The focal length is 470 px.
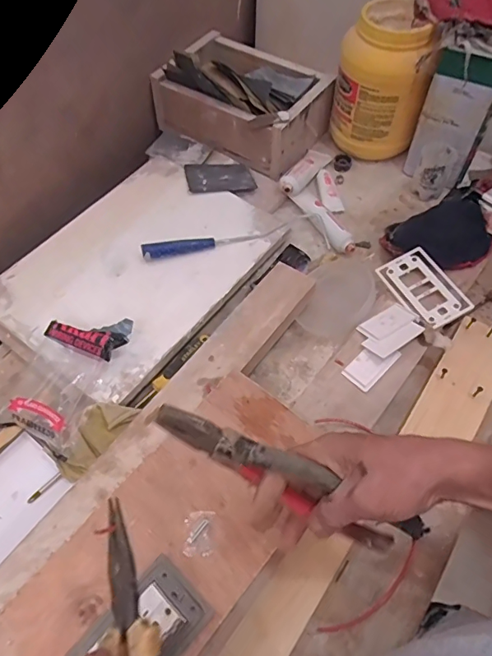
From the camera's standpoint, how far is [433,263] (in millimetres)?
680

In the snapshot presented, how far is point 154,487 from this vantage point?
0.502 meters

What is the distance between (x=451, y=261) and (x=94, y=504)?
57.8 cm

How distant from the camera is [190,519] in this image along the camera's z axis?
1.571 feet

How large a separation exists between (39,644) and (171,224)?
0.563 metres

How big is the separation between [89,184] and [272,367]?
0.499m

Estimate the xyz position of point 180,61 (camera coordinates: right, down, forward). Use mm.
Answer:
(-118, -482, 848)

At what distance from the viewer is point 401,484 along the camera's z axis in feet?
1.127

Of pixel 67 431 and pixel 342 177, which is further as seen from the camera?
pixel 342 177

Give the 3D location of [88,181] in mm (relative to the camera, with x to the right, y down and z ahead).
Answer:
(-289, -269, 861)

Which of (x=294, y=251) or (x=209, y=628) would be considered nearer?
(x=209, y=628)

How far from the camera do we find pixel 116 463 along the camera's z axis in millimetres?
538

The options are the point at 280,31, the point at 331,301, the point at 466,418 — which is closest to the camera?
the point at 466,418

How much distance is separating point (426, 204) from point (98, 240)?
57.1cm

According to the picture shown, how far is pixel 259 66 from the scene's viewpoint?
2.931 feet

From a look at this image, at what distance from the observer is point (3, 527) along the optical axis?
555 millimetres

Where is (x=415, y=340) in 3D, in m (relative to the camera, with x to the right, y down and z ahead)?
(0.222, 0.017, 0.617)

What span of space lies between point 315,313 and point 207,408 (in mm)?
229

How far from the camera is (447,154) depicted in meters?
0.802

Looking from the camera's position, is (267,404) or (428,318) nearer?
(267,404)

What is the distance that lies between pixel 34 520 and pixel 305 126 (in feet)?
2.420

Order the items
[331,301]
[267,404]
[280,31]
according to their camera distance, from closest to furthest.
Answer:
[267,404] < [331,301] < [280,31]

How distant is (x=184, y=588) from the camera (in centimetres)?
44.6
